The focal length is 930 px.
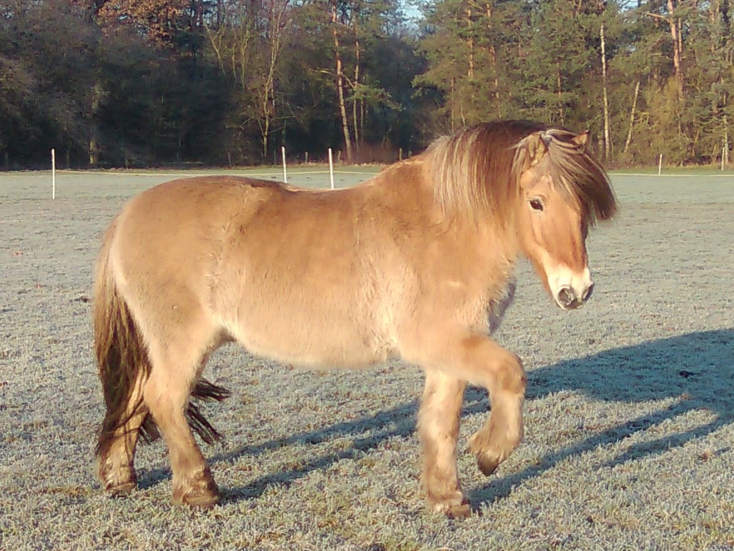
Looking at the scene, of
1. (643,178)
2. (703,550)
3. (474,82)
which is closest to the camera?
(703,550)

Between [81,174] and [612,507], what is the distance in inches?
1730

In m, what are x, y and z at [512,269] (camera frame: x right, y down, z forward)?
(0.72, -0.03, 4.61)

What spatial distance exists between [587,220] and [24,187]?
33.0 meters

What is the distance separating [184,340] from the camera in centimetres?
478

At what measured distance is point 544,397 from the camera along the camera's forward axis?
685cm

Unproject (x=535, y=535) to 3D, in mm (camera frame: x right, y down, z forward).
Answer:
(778, 1194, 4304)

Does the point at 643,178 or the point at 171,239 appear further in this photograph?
the point at 643,178

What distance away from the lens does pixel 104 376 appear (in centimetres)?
507

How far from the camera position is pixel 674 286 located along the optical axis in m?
12.3

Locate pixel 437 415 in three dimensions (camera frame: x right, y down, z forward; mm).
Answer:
(353, 698, 4667)

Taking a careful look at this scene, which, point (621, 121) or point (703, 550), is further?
point (621, 121)

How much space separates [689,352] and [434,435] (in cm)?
448

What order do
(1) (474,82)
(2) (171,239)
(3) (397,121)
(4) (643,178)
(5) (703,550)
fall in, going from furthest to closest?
(3) (397,121) → (1) (474,82) → (4) (643,178) → (2) (171,239) → (5) (703,550)

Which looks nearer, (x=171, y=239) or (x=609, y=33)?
(x=171, y=239)

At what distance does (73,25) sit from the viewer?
53.6m

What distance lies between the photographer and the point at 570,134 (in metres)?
4.47

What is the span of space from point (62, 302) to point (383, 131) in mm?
52100

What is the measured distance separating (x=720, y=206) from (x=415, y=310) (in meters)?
25.1

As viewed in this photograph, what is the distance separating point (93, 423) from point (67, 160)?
50.5 meters

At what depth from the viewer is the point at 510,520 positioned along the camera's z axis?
448 centimetres

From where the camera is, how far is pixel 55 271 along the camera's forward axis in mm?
13446

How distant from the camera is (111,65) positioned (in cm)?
5563
